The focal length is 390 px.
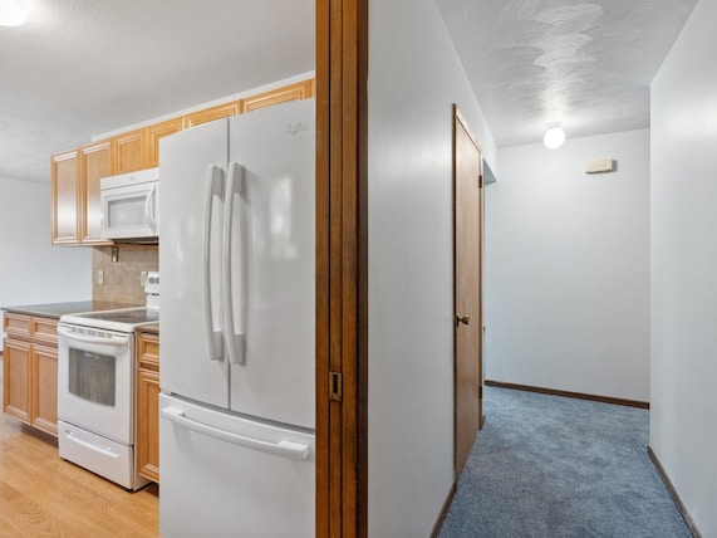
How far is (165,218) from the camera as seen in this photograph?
64.5 inches

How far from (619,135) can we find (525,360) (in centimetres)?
224

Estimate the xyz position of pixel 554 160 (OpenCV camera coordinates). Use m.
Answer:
(1.87, -1.04, 3.73)

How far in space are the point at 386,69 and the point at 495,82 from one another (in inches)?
63.0

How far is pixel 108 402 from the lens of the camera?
215 cm

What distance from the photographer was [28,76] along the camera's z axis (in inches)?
89.8

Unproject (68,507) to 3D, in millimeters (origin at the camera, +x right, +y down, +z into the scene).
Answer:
(-1514, 1240, 1990)

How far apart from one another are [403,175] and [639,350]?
3.28 m

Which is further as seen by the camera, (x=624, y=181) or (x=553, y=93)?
(x=624, y=181)

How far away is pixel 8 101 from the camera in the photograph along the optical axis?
2.64m

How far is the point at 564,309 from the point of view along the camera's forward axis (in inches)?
146

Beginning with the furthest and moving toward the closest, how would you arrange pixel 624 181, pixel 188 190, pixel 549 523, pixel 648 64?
1. pixel 624 181
2. pixel 648 64
3. pixel 549 523
4. pixel 188 190

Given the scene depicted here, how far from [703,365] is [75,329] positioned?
3267 mm

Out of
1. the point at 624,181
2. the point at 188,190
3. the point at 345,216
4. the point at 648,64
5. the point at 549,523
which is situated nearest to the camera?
the point at 345,216

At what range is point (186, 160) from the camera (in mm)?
1552

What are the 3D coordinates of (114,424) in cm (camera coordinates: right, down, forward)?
(-135, 86, 212)

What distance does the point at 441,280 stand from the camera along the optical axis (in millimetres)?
1866

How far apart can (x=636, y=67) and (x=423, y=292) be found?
6.59 feet

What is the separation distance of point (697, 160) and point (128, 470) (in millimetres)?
3227

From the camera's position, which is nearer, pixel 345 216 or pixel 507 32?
pixel 345 216

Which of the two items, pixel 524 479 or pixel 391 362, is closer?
pixel 391 362

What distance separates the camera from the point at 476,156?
2.72m

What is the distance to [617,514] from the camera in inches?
77.9
